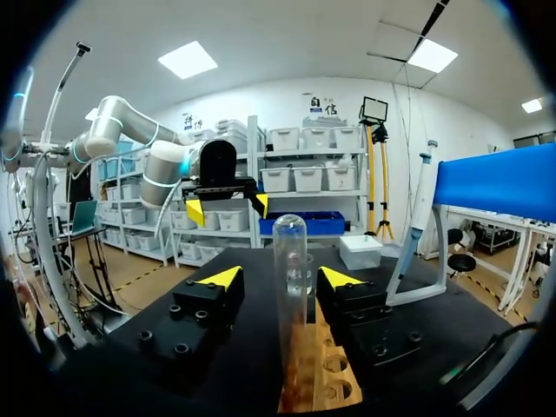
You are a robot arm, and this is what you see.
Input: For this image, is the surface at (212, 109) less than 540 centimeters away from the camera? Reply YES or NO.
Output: YES.
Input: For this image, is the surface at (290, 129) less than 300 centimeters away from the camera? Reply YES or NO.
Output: YES.
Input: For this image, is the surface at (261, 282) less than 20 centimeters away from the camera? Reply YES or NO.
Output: NO.
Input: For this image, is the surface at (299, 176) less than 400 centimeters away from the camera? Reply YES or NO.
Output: YES.
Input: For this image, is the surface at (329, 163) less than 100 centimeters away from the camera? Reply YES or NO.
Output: NO.
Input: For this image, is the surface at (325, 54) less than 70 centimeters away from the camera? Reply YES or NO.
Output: NO.
